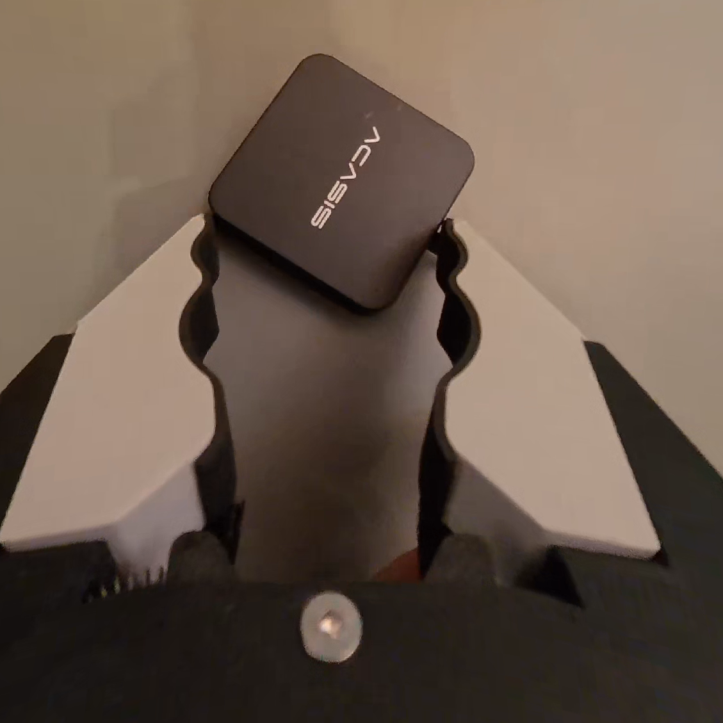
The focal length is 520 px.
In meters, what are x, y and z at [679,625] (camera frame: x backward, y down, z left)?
(-0.062, 0.026, -0.033)

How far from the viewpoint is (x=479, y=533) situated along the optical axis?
0.250 ft

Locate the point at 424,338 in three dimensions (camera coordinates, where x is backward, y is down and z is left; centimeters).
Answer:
(-15.8, -0.9, -1.9)

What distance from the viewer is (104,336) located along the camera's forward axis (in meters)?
0.088

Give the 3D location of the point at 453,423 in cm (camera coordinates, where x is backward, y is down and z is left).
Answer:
(-7.9, 0.8, -1.3)

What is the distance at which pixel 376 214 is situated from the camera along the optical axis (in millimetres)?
142

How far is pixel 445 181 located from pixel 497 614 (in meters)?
0.119

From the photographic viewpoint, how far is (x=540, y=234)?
165 millimetres

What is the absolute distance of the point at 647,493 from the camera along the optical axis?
7.3 centimetres

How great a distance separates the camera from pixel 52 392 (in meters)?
0.078

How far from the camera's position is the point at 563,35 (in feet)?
0.549

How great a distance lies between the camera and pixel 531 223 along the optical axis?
0.541ft

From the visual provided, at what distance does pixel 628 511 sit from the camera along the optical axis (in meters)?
0.071
